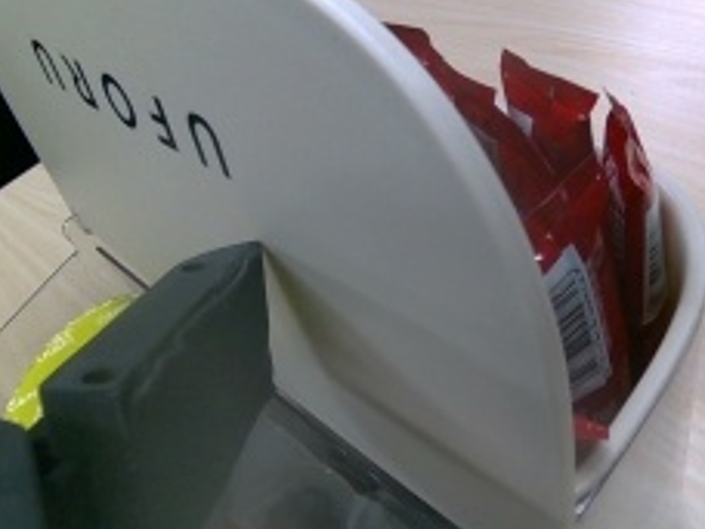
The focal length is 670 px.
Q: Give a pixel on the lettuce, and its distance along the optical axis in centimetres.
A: No lettuce in view, so I can't say.
Q: Give the pixel coordinates of the white panel.
A: (282, 156)
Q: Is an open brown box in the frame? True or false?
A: false
Q: Between pixel (592, 75) and pixel (471, 465), which is further from where the shot was taken? Use a full sentence.
A: Of pixel (471, 465) and pixel (592, 75), the one with the larger depth is pixel (592, 75).
Q: What depth would a depth sensor at the camera report for pixel (103, 103)? Use a full sentence.
A: Pixel (103, 103) appears at a camera distance of 13.3 cm.
